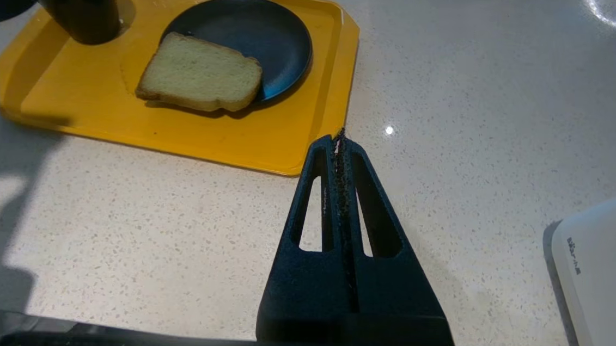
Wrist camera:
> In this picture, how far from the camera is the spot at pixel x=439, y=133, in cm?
43.7 cm
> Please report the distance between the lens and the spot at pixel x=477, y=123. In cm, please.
44.8 cm
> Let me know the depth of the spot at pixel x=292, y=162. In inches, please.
15.8 in
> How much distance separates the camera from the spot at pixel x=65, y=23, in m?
0.440 m
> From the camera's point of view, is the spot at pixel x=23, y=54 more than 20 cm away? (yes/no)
yes
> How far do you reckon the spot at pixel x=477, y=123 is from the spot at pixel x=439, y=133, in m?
0.055 m
